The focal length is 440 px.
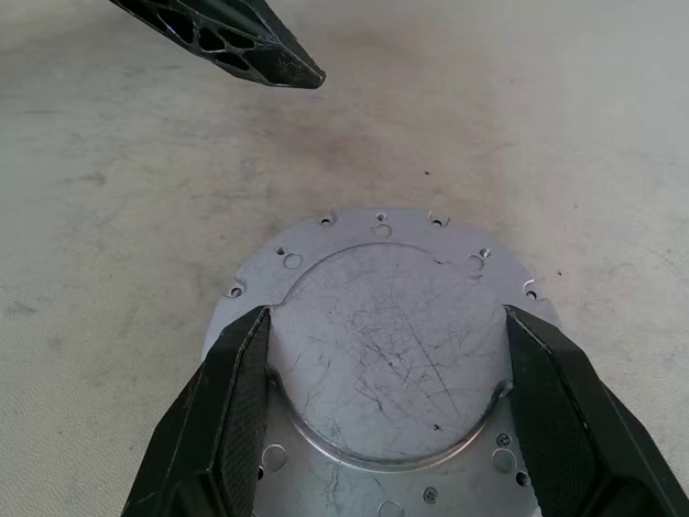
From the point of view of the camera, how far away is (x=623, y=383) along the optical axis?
12.4 cm

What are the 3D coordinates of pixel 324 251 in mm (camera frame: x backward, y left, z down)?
(-114, 5, -2)

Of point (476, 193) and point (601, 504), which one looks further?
point (476, 193)

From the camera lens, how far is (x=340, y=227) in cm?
11.9

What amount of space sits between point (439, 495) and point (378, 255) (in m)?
0.055

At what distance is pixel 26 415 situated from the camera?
0.367 ft

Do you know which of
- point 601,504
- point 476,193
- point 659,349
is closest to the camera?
point 601,504

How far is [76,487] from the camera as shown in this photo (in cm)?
10.3

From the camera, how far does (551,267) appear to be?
146 millimetres

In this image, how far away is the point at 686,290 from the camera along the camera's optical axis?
0.466ft

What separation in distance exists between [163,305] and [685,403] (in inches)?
5.99

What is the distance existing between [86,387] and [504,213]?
14.5 centimetres

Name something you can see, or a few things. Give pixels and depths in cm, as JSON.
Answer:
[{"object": "lid", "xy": [386, 367], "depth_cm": 9.6}]

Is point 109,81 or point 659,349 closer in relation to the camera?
point 659,349

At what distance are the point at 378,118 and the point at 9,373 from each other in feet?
0.528

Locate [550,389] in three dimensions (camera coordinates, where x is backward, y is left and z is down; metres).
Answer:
(-0.078, -0.037, 0.024)

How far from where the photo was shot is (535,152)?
18.0 cm

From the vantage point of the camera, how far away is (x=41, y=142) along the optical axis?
0.177 meters
